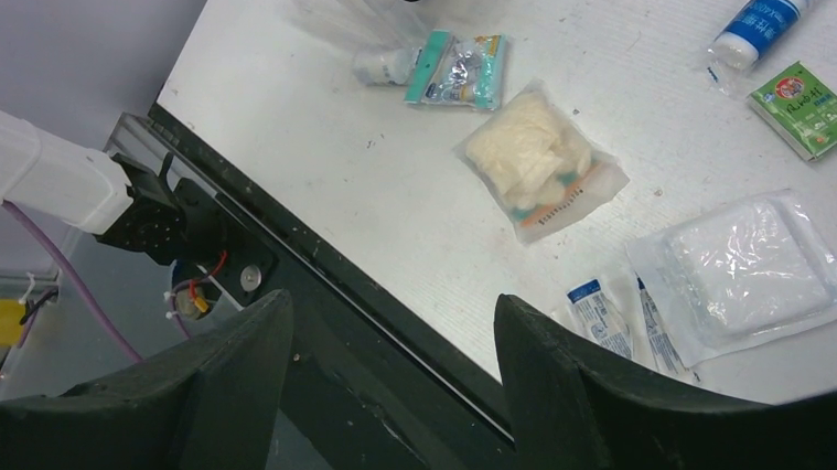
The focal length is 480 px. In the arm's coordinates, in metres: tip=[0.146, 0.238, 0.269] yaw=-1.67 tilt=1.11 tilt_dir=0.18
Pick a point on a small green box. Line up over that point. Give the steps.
Small green box: pixel (795, 103)
Going straight down, the gripper lands at: (556, 313)
Gap right in the picture: about 0.163 m
Gap up in the picture: about 0.135 m
Picture right, in the arm's axes = (cos(yaw), sin(yaw)) = (cos(-1.67), sin(-1.67)) = (-0.099, -0.995)
Picture up, in the arm's axes = (-sin(yaw), cos(yaw)) = (0.995, -0.099)
Move = gap right * picture right + gap up * picture up = 0.163 * (-0.099, -0.995) + 0.135 * (0.995, -0.099) = (0.118, -0.176) m
Target = tip + move = (0.146, 0.238) + (0.118, -0.176) = (0.264, 0.062) m
Distance to move = sqrt(0.118^2 + (-0.176)^2) = 0.212 m
Lined up before moving (within 0.02 m)? 0.212 >= 0.02, so no
